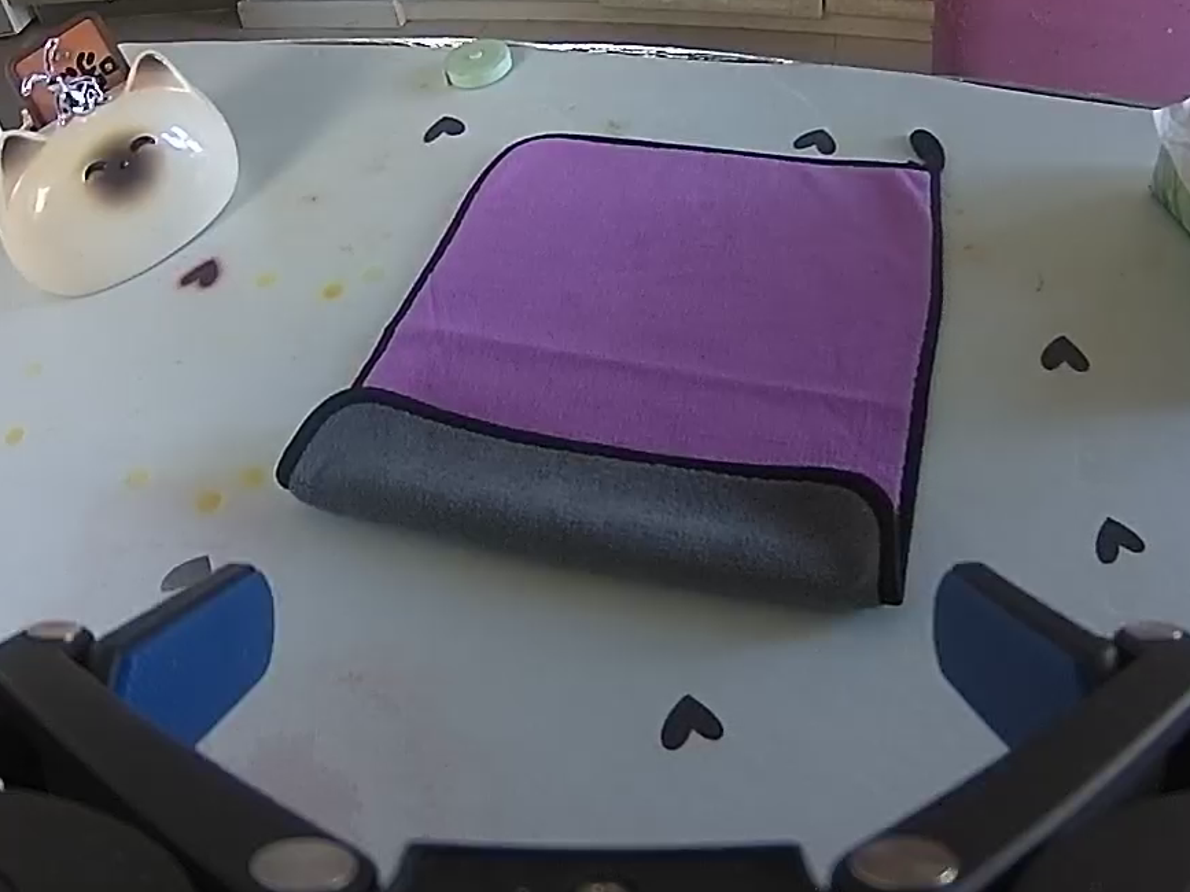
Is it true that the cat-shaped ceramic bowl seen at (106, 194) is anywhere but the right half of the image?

Yes.

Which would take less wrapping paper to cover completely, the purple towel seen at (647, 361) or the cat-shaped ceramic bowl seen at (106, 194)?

The cat-shaped ceramic bowl.

